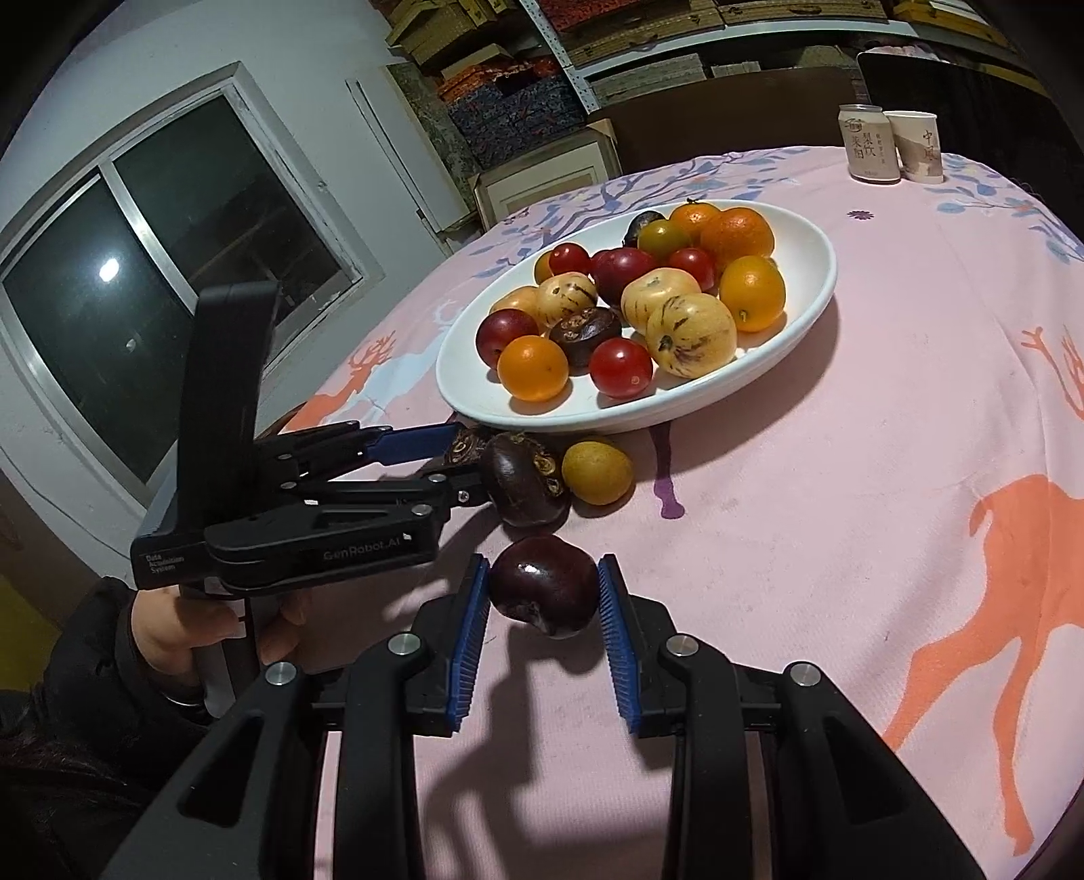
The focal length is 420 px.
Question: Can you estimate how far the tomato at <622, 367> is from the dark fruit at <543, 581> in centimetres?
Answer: 10.7 cm

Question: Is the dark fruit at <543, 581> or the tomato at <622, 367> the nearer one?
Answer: the dark fruit

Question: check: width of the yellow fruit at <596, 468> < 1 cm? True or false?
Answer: false

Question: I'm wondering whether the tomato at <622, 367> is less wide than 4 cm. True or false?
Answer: true

